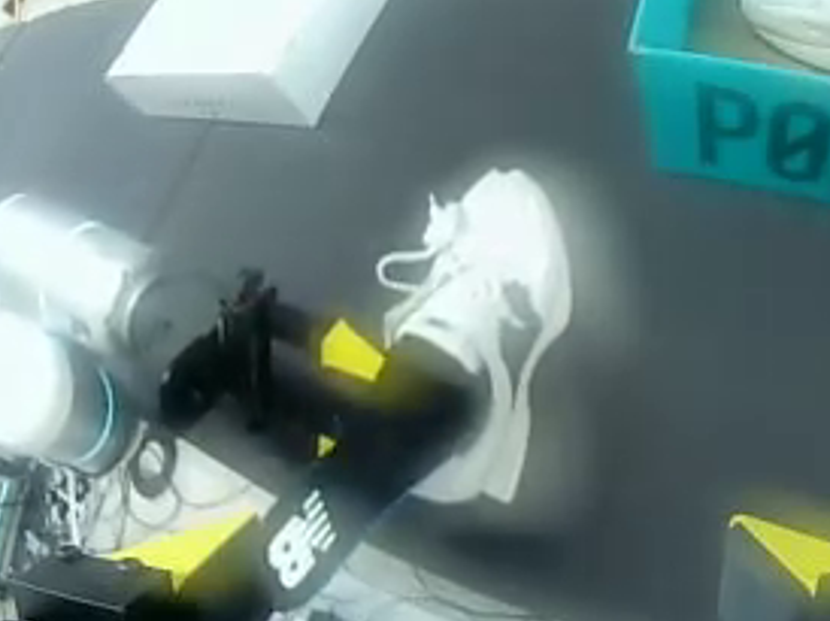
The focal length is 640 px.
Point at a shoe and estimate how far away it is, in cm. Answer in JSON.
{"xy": [486, 304], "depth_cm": 47.4}
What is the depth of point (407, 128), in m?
0.672
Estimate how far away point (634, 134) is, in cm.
58.8
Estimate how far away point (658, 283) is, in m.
0.528
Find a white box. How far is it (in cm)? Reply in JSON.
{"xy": [252, 31], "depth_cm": 68.2}
